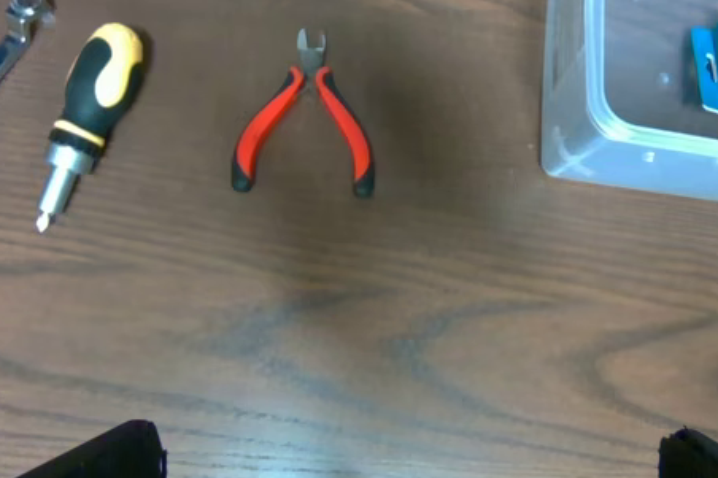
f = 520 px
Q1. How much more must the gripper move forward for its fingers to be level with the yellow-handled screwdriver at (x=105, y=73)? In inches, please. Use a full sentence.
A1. Measured along the approach axis, the fingertips are short of the yellow-handled screwdriver at (x=105, y=73) by 8.7 in.

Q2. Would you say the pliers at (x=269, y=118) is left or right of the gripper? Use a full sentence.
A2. Relative to the gripper, the pliers at (x=269, y=118) is on the left.

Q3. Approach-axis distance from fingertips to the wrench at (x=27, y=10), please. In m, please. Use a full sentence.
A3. For the fingertips to be even with the wrench at (x=27, y=10), the arm must advance 0.255 m.

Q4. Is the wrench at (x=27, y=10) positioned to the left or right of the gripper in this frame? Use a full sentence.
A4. To reach the wrench at (x=27, y=10), the hand has to go left.

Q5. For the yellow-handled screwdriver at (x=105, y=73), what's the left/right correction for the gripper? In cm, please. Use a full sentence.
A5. The arm's lateral step to align the jaws with the yellow-handled screwdriver at (x=105, y=73) is 16.5 cm to the left.

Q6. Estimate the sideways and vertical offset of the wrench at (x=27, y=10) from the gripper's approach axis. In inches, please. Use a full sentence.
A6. The in-plane displacement from the gripper axis to the wrench at (x=27, y=10) amounts to 8.7 in to the left and 3.1 in up.

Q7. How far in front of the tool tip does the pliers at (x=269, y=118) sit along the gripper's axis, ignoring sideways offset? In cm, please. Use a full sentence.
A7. For the fingertips to be even with the pliers at (x=269, y=118), the arm must advance 24.0 cm.

